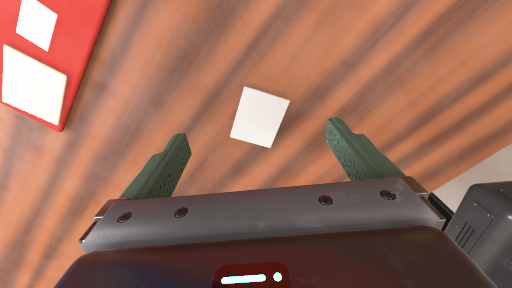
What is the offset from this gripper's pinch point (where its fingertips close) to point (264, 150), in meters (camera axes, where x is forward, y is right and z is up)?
(0.076, 0.010, -0.014)

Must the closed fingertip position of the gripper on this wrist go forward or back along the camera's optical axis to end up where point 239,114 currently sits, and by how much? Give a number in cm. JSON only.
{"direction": "forward", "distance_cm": 5.0}

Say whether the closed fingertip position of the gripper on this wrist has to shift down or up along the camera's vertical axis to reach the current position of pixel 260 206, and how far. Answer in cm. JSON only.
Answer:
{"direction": "down", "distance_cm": 2.7}

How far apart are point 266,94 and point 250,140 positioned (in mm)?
55

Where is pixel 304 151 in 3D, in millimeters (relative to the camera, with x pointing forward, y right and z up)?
(241, 58, -9)

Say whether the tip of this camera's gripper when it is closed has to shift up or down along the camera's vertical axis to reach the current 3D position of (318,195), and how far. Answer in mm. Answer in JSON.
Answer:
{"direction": "down", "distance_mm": 24}

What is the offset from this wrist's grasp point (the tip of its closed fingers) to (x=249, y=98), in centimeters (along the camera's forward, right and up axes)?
(4.1, -0.7, 4.0)

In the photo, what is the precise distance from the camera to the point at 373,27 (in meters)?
0.177

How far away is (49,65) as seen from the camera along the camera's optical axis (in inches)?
7.23

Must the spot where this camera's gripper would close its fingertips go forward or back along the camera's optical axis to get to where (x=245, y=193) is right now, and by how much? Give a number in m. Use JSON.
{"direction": "back", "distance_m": 0.087}

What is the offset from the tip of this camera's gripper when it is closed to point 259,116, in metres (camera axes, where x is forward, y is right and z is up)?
(0.051, 0.003, 0.023)

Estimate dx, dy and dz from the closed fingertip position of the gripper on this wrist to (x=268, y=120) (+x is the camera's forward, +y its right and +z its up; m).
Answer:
(0.053, 0.013, 0.019)

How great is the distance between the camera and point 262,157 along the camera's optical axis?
0.245 meters

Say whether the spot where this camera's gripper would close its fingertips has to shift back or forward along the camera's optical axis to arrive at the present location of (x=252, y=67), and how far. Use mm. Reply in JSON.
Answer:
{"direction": "forward", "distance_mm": 29}

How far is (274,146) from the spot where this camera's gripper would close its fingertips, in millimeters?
77

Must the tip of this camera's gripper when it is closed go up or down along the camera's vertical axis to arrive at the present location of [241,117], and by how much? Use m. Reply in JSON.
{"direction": "up", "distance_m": 0.022}

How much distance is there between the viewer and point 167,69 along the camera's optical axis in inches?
7.60

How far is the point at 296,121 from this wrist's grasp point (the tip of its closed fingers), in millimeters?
75

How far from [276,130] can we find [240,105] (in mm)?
48

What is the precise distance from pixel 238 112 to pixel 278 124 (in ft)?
0.147
